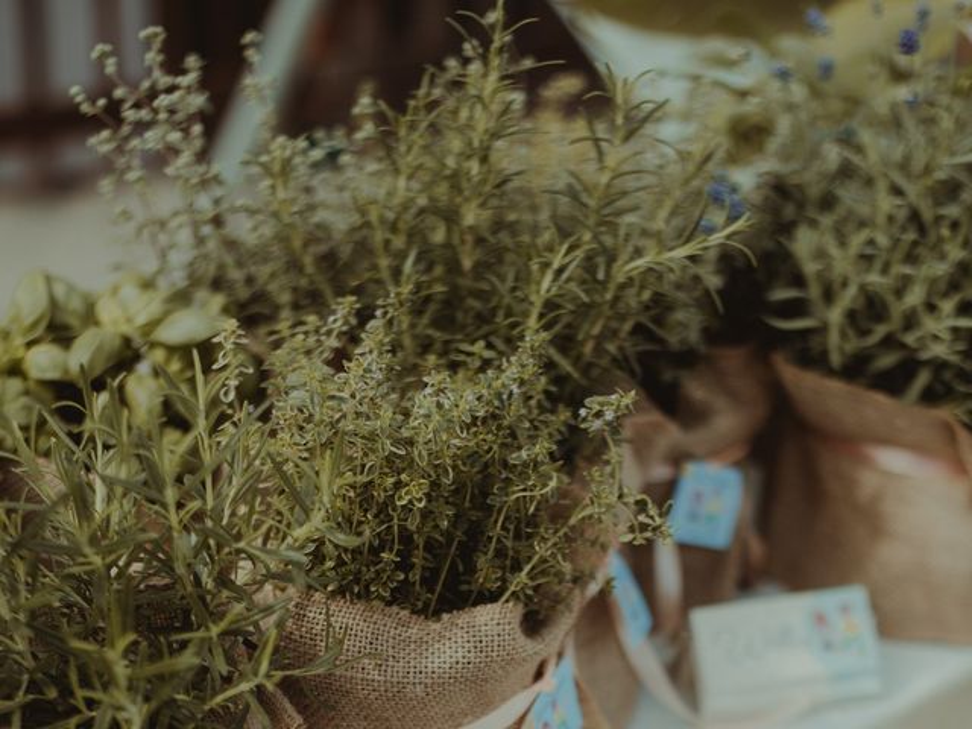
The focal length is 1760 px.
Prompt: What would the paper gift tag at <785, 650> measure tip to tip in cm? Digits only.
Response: 8.6

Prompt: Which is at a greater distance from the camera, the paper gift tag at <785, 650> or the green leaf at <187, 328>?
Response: paper gift tag

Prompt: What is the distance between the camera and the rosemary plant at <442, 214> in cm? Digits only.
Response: 70.5

